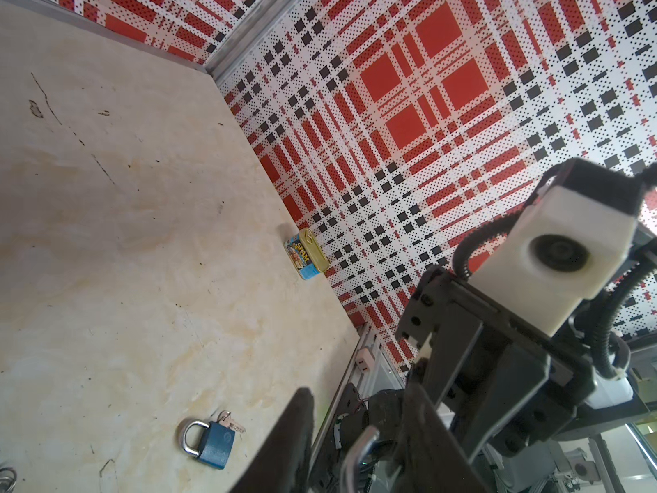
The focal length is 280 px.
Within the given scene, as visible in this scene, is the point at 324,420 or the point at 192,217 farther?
the point at 324,420

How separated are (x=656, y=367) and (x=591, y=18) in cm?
68.0

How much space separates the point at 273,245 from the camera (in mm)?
598

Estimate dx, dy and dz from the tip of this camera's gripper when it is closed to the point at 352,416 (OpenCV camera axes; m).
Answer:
(0.034, 0.232, 0.400)

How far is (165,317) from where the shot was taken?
1.218ft

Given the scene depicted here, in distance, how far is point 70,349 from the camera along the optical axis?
29.3 cm

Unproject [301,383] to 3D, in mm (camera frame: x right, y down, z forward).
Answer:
(-45, 225, 497)

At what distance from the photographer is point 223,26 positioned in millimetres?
642

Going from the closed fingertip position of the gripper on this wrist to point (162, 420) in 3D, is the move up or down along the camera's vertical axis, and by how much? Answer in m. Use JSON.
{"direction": "down", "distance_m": 0.125}

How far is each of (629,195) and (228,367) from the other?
43.8 centimetres

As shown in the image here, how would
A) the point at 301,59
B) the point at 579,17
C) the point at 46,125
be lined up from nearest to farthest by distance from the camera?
the point at 46,125, the point at 579,17, the point at 301,59

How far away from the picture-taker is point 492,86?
0.532 metres

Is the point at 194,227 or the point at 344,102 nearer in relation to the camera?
the point at 194,227

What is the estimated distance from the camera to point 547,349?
0.139m

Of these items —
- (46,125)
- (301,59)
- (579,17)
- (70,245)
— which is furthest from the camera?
(301,59)

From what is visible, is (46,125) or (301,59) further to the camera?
(301,59)

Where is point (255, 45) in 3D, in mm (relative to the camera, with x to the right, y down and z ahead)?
(-172, -454, 689)

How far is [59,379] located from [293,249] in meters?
0.393

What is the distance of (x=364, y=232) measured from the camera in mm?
719

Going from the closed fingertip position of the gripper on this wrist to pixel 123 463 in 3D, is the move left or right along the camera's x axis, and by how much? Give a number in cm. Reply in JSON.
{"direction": "left", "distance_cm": 20.0}

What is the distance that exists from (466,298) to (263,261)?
0.450m

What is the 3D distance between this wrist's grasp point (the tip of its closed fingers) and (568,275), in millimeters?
99

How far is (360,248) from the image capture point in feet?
2.408

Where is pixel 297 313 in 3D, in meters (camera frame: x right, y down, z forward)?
(-0.059, 0.125, 0.565)

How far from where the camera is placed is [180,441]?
0.325m

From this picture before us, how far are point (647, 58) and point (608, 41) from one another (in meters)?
0.073

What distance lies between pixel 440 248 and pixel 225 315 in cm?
49.1
